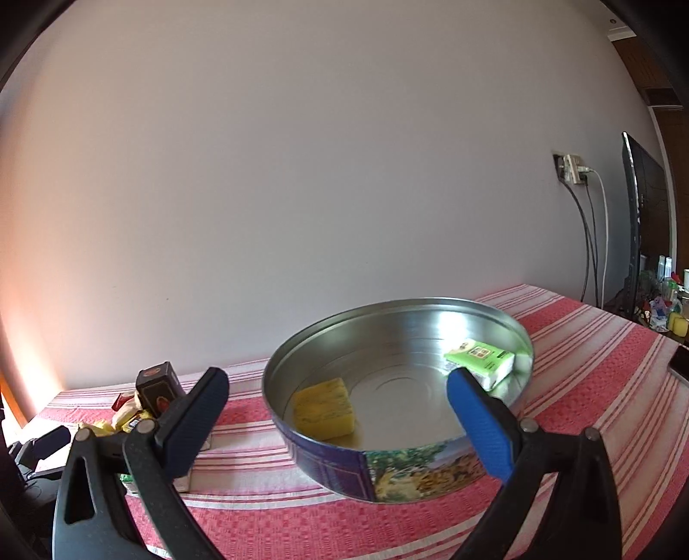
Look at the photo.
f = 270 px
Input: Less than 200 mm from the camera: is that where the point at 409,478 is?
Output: Yes.
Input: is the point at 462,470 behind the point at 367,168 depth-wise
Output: No.
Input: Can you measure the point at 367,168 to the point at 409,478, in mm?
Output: 402 mm.
